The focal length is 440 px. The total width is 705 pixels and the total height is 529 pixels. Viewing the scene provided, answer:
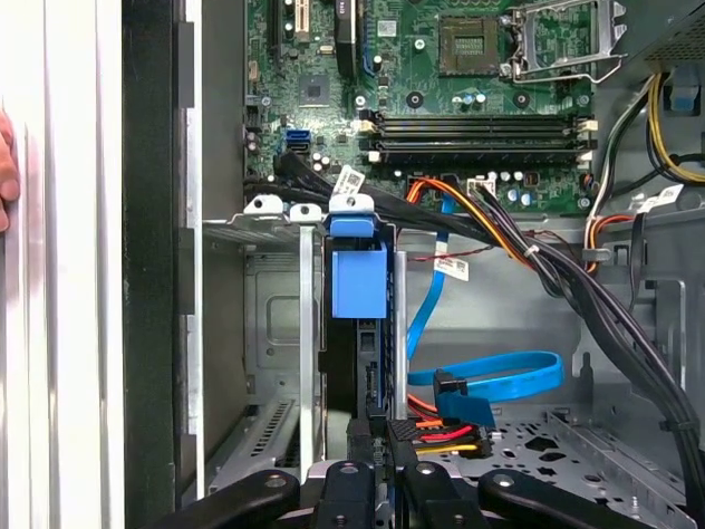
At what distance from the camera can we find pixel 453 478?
118 millimetres

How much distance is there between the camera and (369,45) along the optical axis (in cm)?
31.5

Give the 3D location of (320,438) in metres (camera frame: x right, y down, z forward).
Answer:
(-0.013, 0.070, 0.177)

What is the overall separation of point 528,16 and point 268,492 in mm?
340

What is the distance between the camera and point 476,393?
18.9 centimetres

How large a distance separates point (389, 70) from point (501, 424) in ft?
0.864

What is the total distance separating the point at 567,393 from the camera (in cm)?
32.6

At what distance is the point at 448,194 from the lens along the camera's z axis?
0.274 m

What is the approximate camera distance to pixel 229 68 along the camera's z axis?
0.894 feet

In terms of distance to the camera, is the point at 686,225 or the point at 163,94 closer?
the point at 163,94

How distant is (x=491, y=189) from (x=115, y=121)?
28.3 centimetres

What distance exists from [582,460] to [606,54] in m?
0.256

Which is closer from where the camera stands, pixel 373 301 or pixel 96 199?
pixel 373 301

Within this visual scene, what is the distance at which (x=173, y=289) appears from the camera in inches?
6.20

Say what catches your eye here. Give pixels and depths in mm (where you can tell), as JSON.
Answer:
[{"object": "coloured power plug", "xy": [443, 432], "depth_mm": 176}, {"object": "disk", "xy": [360, 330], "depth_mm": 177}, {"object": "drive cage", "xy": [277, 330], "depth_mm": 326}, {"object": "blue data cable", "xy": [500, 375]}]

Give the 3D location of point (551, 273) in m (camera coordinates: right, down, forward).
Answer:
(0.114, 0.006, 0.253)

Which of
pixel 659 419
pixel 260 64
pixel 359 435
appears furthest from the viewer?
pixel 260 64

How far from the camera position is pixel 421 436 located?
16.9 cm
